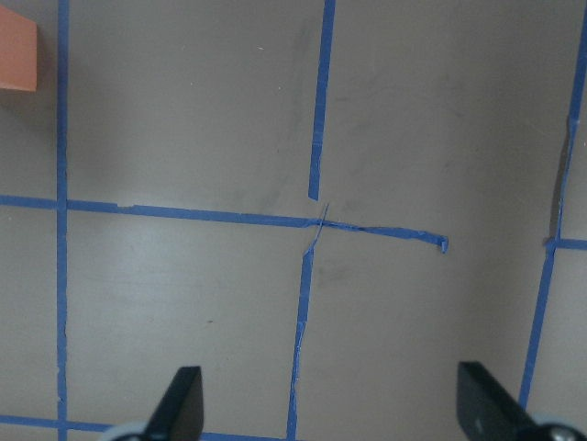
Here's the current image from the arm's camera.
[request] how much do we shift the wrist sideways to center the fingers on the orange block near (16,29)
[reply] 25.6 centimeters left
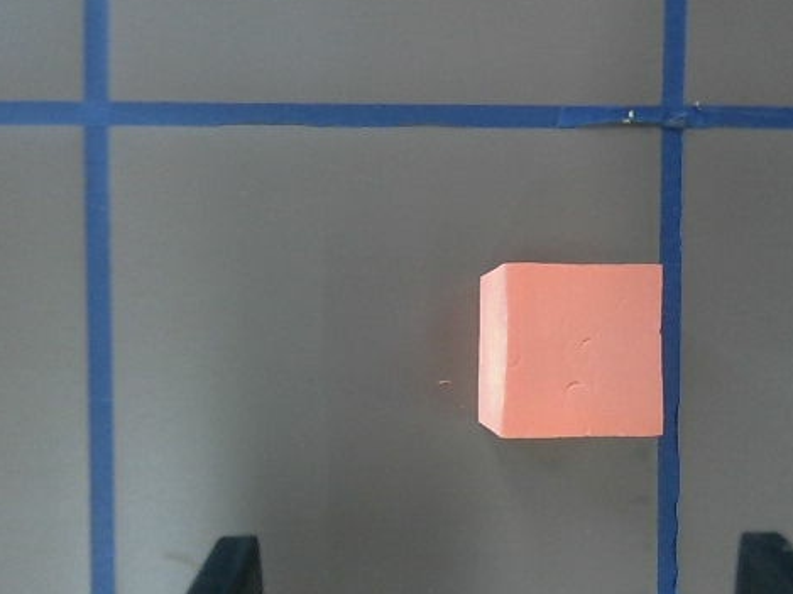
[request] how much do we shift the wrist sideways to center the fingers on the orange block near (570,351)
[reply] 3.2 centimeters right
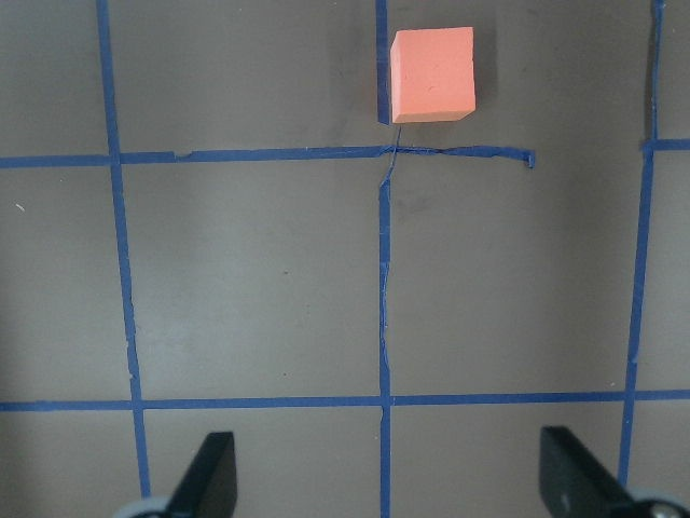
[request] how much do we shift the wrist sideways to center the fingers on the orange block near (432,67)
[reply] 5.1 centimeters right
